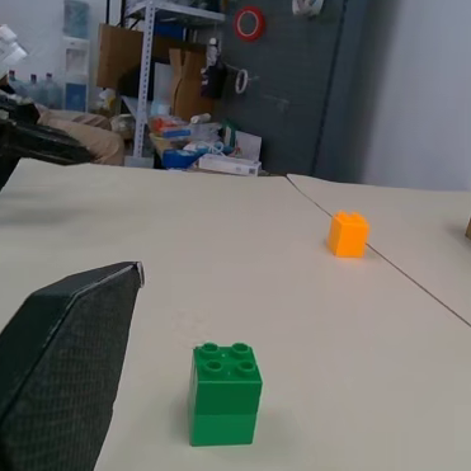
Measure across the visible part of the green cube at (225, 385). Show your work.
Real size ≈ 4.7 cm
Opposite edges: (225, 347), (225, 444)
Size in the image = 444 - 347 = 97 px
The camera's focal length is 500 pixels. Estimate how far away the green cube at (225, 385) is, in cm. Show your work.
Distance from the camera = focal length * real size / size in the image = 500 * 4.7 / 97 = 24.2 cm
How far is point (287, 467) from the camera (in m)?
0.234
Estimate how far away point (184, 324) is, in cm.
34.0
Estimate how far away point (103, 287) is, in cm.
8.2
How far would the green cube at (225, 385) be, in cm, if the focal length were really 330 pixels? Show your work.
Distance from the camera = focal length * real size / size in the image = 330 * 4.7 / 97 = 16.0 cm
